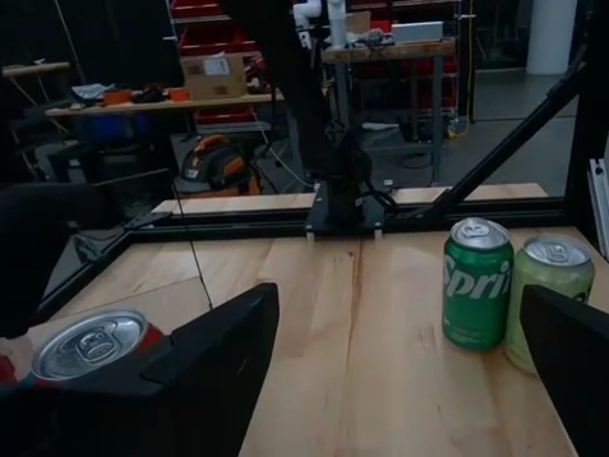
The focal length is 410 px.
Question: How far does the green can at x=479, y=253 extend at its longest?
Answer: close to 13.1 cm

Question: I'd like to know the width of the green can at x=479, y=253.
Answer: Maybe 6.1 cm.

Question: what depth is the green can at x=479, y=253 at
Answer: 36.5 cm, roughly.

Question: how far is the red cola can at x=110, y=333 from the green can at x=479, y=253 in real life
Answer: They're about 28.0 cm apart.

